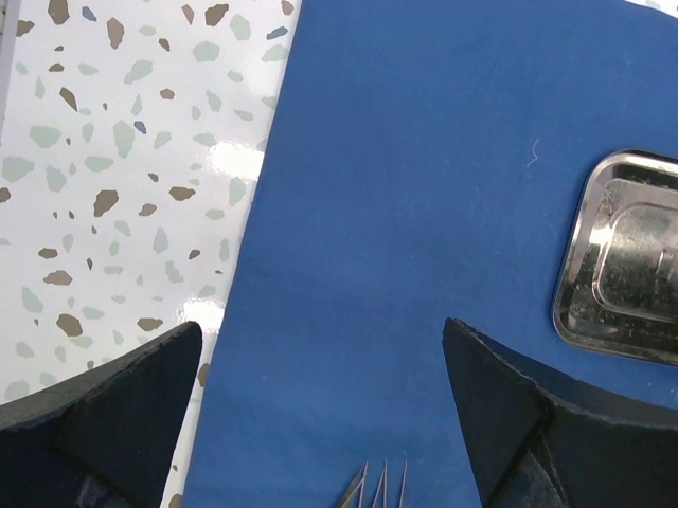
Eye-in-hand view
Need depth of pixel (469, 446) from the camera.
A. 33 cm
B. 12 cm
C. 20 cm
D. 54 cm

B.

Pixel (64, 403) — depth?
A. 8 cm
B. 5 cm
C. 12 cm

A.

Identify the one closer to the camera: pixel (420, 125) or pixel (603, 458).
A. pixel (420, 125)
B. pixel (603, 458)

B.

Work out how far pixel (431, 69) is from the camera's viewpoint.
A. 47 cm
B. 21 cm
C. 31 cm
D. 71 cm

C.

